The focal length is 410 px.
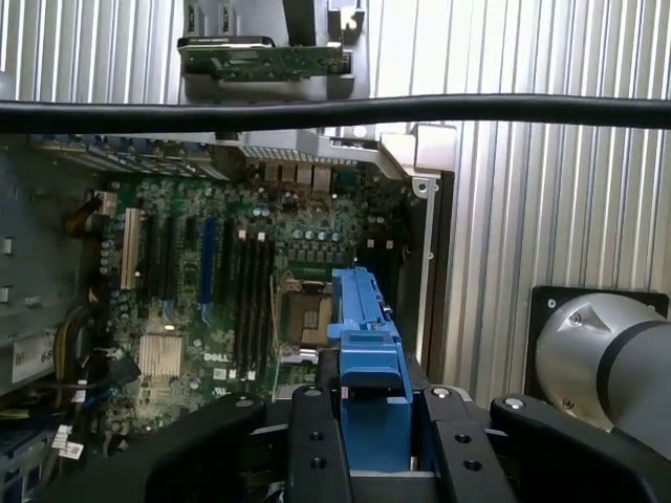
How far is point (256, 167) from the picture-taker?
430 millimetres

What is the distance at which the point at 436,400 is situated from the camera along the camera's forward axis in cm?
11.0

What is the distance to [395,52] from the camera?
0.469 metres

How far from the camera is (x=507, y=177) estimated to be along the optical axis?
480 millimetres

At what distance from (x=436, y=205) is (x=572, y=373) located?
10.51 inches

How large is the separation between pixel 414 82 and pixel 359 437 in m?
0.442

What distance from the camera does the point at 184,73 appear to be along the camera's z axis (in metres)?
0.429

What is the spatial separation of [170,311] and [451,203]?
32.0 cm

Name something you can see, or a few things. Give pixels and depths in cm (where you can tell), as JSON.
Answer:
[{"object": "disk", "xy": [367, 326]}, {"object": "motherboard", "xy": [211, 284], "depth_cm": 45.1}]

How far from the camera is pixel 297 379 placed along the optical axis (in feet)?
1.505

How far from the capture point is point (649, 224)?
489 millimetres

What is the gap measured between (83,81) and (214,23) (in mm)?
160

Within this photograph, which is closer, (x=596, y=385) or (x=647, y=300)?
(x=596, y=385)

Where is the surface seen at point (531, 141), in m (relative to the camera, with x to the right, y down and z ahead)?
(0.229, -0.133, 0.479)

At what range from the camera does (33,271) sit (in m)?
0.354

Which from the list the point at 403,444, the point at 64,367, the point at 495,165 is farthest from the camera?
the point at 495,165

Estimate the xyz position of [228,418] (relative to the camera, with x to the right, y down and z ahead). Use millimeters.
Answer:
(-25, 39, 97)

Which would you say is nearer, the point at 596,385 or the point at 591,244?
the point at 596,385
